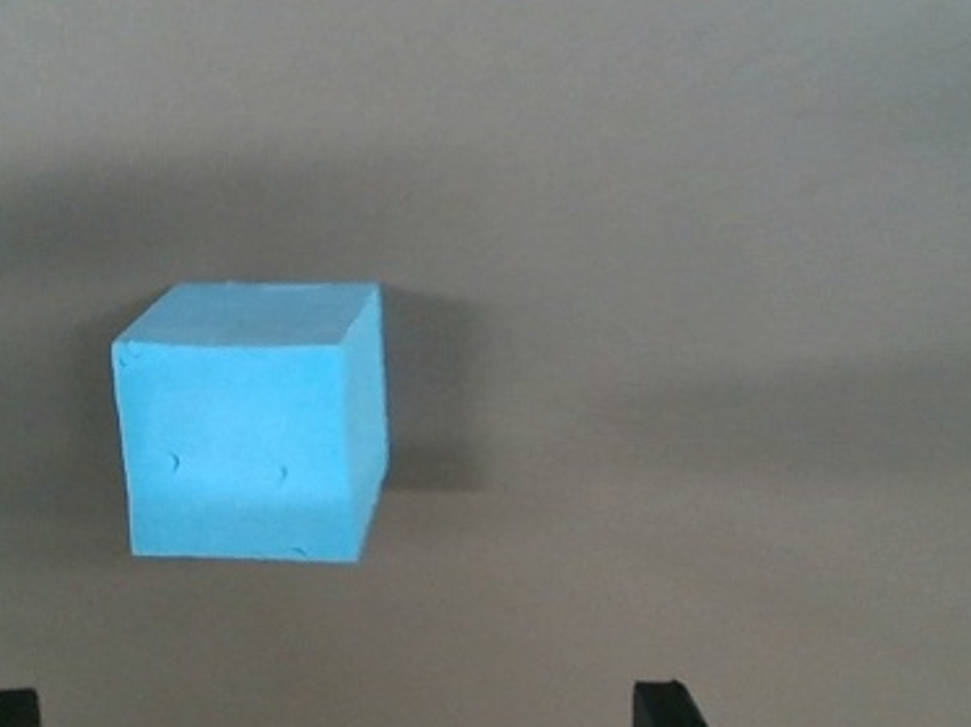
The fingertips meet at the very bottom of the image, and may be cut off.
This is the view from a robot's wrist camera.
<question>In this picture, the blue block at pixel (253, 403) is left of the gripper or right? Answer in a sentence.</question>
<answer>The blue block at pixel (253, 403) is positioned to the gripper's left.</answer>
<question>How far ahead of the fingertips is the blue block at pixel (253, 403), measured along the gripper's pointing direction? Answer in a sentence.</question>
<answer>Ignoring sideways offset, the blue block at pixel (253, 403) is ahead of the fingertips along the approach axis by 2.5in.</answer>
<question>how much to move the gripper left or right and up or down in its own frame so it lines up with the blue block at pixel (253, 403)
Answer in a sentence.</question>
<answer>In the tool frame, pointing the fingers straight at the blue block at pixel (253, 403) calls for a shift of 0.9in left and 1.5in up.</answer>
